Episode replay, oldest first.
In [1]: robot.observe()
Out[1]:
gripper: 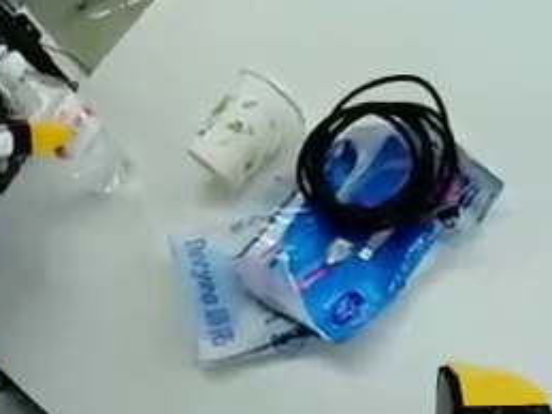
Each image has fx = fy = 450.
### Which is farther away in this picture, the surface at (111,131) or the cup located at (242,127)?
I think the surface at (111,131).

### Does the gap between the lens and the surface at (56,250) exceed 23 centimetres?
Yes.

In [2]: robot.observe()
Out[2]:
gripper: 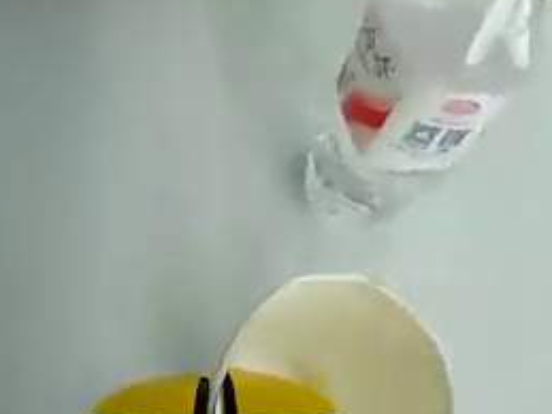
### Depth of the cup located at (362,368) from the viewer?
I'd estimate 12.1 centimetres.

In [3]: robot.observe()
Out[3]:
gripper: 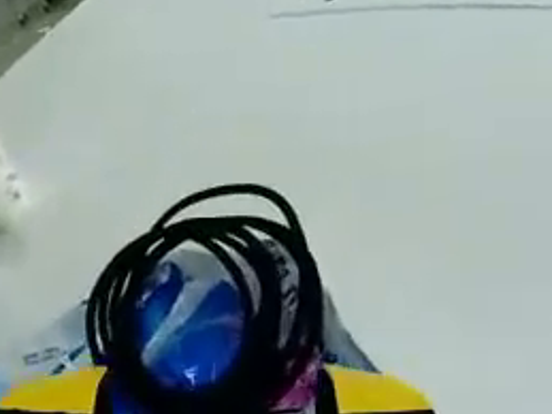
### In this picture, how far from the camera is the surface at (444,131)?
Estimated at 26.2 centimetres.

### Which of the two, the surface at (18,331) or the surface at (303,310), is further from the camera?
That's the surface at (18,331).

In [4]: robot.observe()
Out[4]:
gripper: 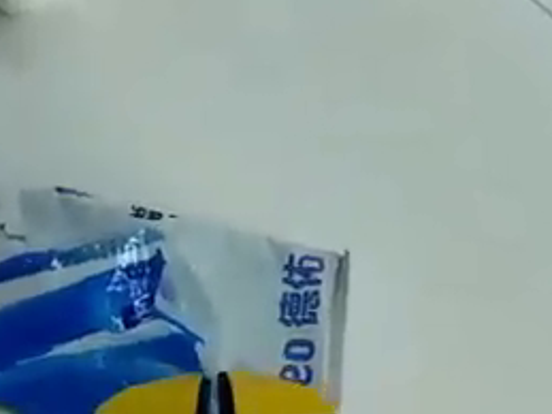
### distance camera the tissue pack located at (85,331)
The tissue pack located at (85,331) sits about 15.0 centimetres away.

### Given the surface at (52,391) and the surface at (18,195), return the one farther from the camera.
The surface at (18,195), I'd say.

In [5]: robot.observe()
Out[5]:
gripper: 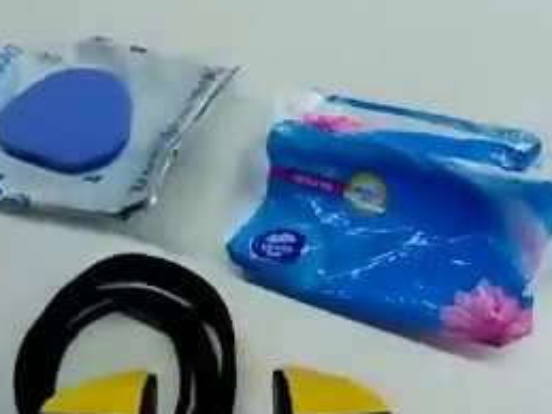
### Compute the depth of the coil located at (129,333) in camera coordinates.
Maybe 18.6 centimetres.

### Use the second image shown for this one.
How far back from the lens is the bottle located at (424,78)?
The depth is 12.8 centimetres.

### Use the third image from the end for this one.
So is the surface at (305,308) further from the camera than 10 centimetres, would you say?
Yes.

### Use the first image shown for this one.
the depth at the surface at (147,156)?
It's 46.1 centimetres away.

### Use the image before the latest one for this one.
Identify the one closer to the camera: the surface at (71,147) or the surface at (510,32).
The surface at (71,147) is closer.

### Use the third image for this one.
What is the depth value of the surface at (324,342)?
About 17.1 centimetres from the camera.

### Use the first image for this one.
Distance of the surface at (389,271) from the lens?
I'd estimate 25.2 centimetres.

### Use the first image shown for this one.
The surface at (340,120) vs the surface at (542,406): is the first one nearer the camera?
No.

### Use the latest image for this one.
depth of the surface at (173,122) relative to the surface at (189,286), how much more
Around 4.7 centimetres, I think.

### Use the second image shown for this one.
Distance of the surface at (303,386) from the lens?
9.2 centimetres, roughly.

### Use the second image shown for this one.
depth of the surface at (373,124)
The camera is 15.3 centimetres from the surface at (373,124).

